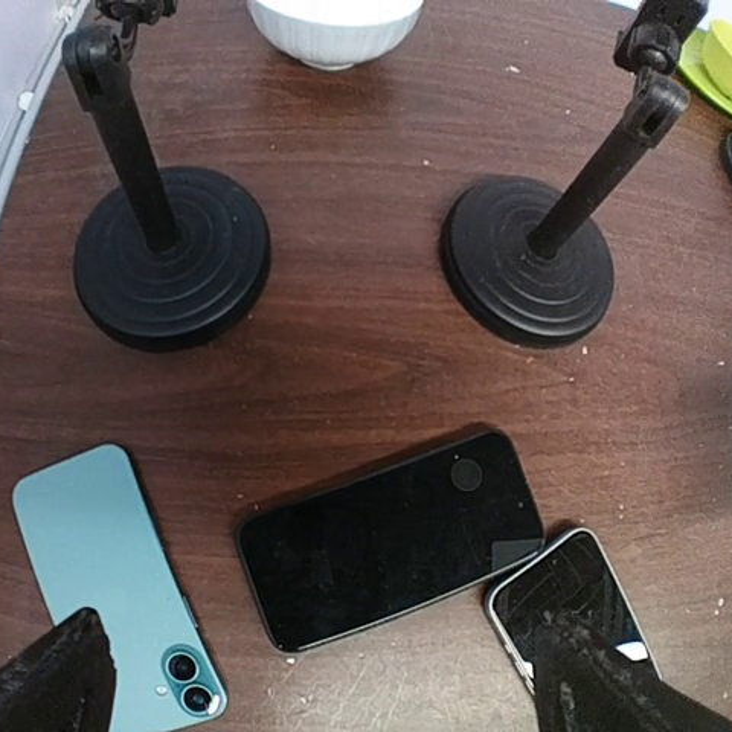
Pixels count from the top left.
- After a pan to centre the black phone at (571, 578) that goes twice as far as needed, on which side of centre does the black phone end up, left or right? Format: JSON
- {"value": "left"}
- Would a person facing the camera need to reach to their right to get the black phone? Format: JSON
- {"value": "no"}
